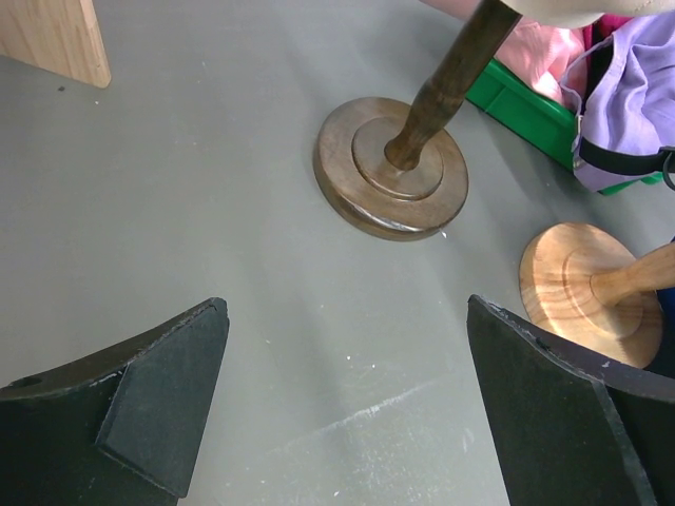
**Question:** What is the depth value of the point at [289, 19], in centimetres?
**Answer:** 46 cm

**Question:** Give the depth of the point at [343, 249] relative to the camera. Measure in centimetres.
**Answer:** 36 cm

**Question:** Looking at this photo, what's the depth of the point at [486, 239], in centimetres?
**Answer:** 41 cm

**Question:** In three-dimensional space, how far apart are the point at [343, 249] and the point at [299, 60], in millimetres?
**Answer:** 220 mm

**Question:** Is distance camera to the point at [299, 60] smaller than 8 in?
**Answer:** No

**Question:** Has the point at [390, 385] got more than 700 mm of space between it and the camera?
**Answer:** No

